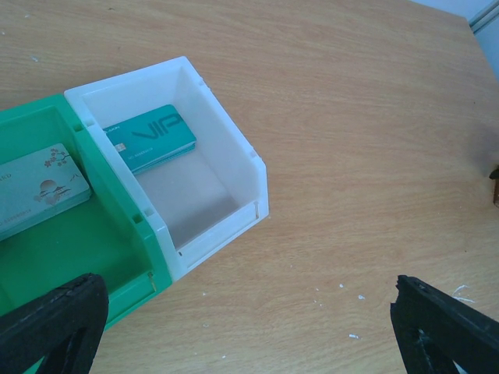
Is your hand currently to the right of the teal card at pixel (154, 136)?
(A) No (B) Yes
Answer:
B
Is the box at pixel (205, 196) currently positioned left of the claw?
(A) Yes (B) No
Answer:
A
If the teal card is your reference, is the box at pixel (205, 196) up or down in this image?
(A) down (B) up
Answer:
A
